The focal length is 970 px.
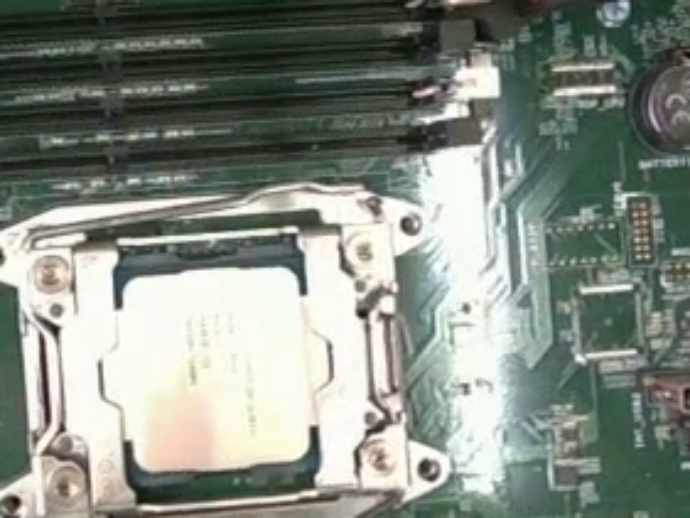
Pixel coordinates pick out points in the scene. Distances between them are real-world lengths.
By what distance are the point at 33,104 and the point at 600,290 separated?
0.449 ft

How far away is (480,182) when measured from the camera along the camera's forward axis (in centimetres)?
23.0

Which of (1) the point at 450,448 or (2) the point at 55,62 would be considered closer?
(2) the point at 55,62

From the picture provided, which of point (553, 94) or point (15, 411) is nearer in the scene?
point (15, 411)

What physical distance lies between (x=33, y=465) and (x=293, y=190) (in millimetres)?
83

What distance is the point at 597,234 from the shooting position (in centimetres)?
23.7

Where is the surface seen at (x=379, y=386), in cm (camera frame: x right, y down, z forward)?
(0.7, 2.8, 22.0)

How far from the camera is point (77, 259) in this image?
8.04 inches

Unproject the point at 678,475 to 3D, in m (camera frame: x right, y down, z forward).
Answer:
(0.076, 0.050, 0.243)

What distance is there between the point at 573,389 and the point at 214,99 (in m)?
0.106

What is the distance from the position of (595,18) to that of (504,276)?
64 mm

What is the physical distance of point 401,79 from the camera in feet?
0.731

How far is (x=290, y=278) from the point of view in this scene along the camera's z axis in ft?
0.697

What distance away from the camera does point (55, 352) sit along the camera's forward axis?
0.205 meters

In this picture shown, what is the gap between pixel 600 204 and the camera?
23.7 cm

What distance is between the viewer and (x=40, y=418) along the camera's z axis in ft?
0.674

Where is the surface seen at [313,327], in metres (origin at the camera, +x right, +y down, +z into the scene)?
(-0.007, 0.015, 0.215)

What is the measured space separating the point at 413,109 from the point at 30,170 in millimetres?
87

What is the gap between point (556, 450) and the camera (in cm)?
23.6

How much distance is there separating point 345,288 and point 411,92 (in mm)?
47
